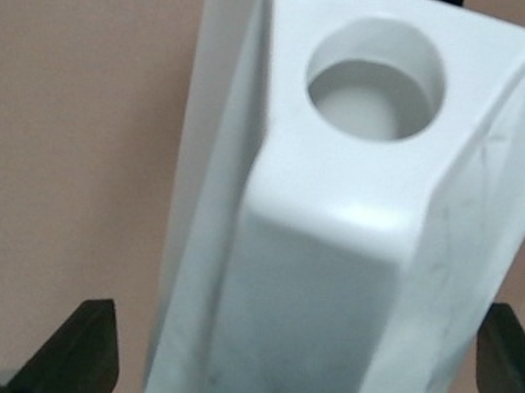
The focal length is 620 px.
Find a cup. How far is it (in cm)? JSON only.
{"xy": [347, 259], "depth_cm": 9.4}
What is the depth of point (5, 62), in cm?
45.0
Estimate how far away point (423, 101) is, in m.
0.114
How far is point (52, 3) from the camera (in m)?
0.462
